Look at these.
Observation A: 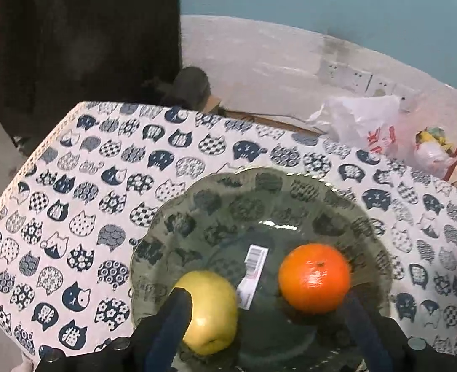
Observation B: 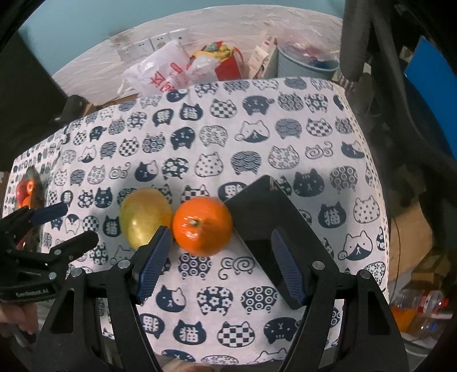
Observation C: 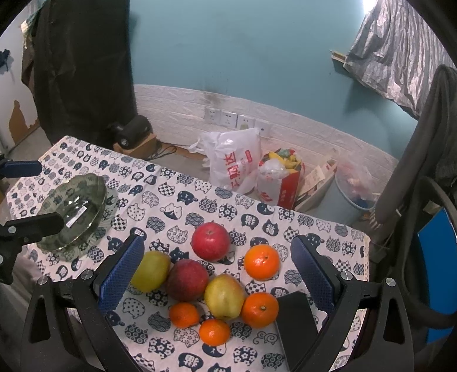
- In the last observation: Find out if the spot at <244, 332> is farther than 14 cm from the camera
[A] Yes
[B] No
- [A]
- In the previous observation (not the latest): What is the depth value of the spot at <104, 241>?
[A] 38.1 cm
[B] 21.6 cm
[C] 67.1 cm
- [B]
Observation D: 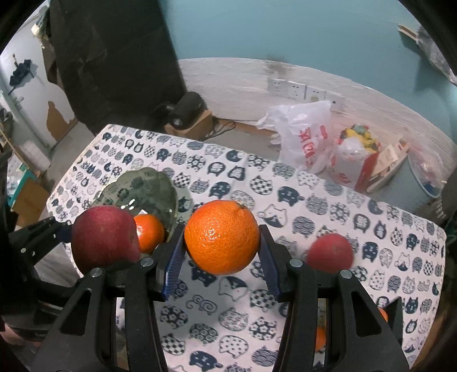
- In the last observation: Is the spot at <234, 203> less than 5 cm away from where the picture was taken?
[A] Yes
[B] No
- [B]
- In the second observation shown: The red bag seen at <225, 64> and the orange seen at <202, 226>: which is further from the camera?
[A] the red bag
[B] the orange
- [A]
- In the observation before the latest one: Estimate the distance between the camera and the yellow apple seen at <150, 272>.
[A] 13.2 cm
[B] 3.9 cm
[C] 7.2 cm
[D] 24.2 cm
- [D]
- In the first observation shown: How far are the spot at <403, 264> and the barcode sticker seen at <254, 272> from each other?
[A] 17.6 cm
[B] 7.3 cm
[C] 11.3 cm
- [A]
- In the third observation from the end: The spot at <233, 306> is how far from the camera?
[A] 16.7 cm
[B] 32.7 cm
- [A]
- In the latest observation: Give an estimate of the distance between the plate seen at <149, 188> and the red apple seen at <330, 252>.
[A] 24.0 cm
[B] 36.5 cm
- [B]
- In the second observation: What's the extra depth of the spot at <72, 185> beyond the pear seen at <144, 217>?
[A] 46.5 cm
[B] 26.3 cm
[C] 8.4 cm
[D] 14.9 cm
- [C]
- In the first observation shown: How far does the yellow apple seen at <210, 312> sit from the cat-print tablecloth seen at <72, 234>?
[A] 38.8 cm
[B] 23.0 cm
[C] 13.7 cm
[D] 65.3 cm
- [B]
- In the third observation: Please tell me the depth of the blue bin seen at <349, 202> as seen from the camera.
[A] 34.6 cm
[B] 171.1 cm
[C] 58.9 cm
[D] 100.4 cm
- [C]
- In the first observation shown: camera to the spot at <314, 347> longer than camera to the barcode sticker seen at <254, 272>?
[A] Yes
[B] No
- [B]
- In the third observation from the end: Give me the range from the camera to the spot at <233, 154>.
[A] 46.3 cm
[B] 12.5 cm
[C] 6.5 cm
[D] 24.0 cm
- [D]
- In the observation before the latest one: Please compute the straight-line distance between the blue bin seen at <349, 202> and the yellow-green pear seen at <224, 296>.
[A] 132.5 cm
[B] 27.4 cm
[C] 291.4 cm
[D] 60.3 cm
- [D]
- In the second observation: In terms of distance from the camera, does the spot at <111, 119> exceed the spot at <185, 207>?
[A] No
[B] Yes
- [B]
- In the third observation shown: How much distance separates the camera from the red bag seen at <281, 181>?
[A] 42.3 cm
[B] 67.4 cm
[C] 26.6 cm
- [B]
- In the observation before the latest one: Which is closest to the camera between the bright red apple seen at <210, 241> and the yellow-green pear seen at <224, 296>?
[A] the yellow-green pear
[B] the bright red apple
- [A]
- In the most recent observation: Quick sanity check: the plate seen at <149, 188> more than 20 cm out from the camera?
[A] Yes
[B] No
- [A]
